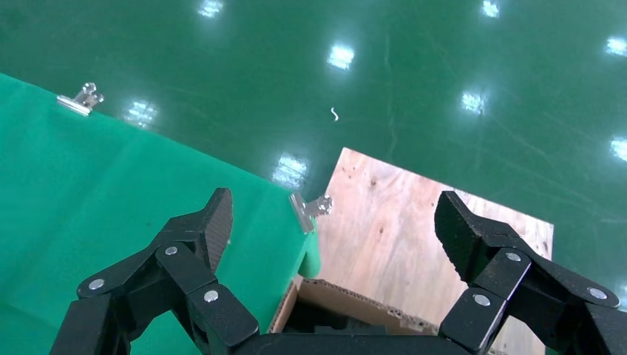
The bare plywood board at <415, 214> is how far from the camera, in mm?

558mm

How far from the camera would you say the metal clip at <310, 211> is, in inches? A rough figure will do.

21in

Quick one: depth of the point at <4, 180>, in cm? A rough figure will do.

53cm

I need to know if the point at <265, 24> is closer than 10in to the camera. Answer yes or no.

no

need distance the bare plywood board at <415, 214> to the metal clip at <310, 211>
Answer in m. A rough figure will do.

0.18m

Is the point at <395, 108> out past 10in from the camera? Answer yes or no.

yes

